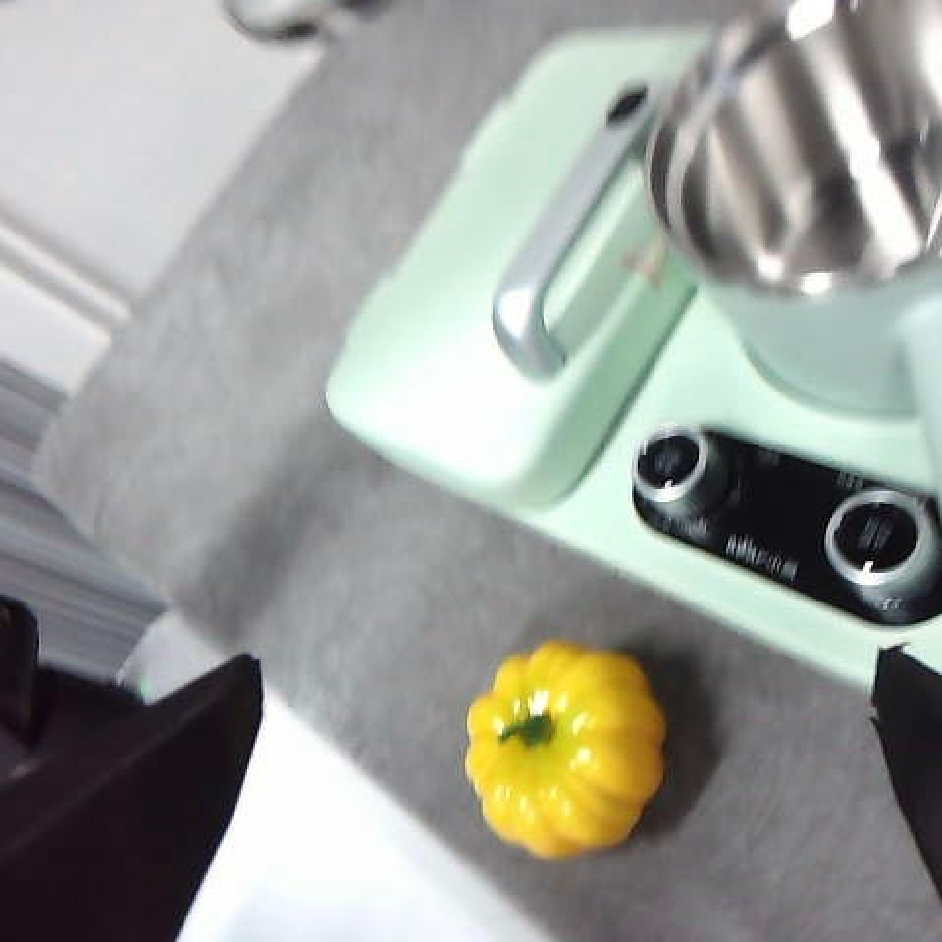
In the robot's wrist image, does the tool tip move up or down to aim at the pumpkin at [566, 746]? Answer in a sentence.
For the fingers to point right at the pumpkin at [566, 746], the wrist-cam view says move down.
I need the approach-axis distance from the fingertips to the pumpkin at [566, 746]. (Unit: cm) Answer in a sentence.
Along where the gripper points, the separation between its tips and the pumpkin at [566, 746] is 17.1 centimeters.
